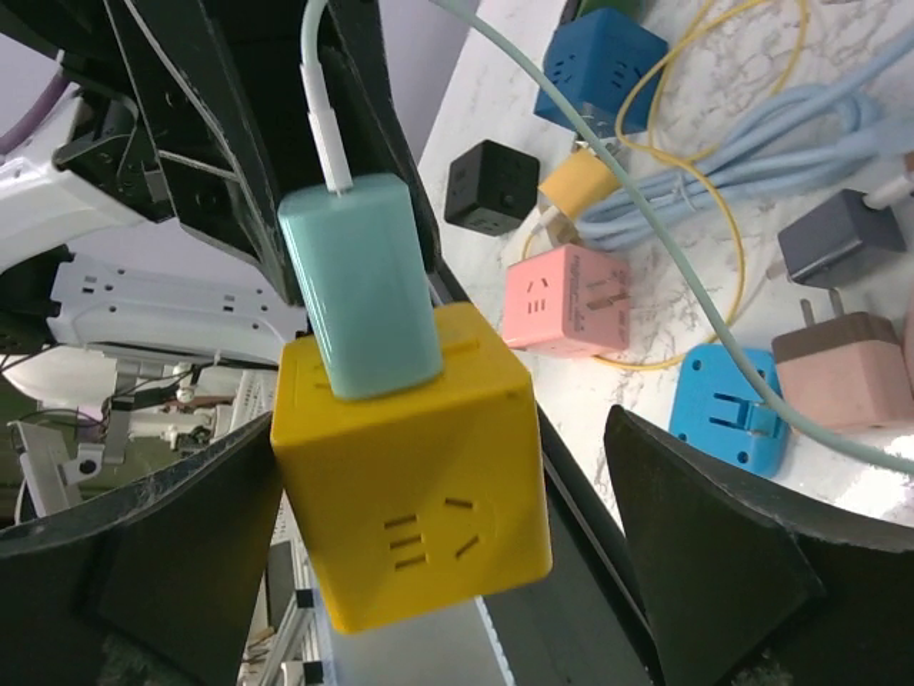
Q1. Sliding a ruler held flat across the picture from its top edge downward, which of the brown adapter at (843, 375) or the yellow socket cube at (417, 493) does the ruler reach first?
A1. the brown adapter

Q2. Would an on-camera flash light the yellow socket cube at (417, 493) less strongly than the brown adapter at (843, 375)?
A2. no

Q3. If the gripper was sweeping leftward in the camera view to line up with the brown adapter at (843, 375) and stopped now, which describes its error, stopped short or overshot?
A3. overshot

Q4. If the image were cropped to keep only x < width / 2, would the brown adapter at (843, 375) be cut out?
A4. yes

